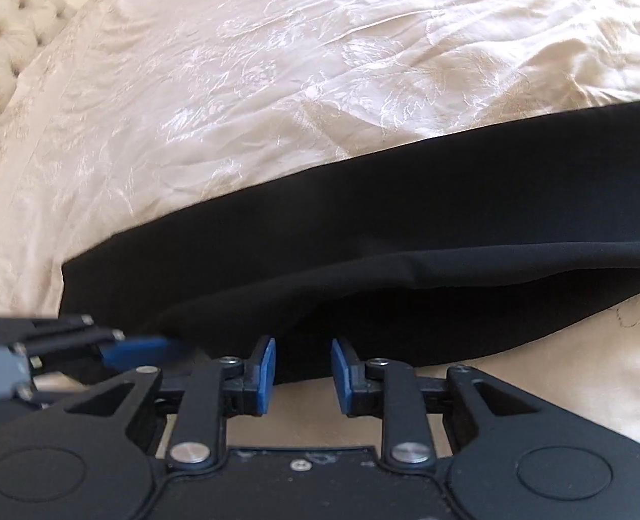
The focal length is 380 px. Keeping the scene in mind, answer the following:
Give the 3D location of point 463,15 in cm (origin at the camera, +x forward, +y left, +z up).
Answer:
(28.1, -13.8, 22.8)

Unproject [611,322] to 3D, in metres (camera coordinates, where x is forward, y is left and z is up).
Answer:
(0.163, -0.164, -0.036)

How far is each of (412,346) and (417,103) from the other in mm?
190

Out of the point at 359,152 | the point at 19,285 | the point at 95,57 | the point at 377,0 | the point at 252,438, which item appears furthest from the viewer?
the point at 95,57

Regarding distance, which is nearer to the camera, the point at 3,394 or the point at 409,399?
the point at 409,399

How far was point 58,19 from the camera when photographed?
3.052ft

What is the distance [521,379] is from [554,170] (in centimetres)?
11.3

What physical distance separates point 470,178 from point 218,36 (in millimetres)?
448

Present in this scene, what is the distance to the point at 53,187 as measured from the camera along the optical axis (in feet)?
1.692

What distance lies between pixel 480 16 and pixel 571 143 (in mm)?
188

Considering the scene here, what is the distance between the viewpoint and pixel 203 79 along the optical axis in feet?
1.380

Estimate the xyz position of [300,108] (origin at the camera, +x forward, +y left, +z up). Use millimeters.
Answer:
(315, 16, 134)

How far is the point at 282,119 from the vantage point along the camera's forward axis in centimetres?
32.0

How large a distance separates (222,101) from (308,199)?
0.237 meters

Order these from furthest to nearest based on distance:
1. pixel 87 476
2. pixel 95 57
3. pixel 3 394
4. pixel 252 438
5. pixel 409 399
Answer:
1. pixel 95 57
2. pixel 252 438
3. pixel 3 394
4. pixel 409 399
5. pixel 87 476

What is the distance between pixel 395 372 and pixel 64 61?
100.5 cm

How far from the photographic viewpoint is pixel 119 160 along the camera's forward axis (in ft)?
1.421

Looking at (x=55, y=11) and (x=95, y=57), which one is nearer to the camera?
(x=95, y=57)

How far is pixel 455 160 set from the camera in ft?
0.624

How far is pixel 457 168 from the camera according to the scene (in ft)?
0.622

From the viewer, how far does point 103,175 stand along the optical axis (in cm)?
44.1

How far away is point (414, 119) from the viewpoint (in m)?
0.266

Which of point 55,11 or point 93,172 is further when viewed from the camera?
point 55,11
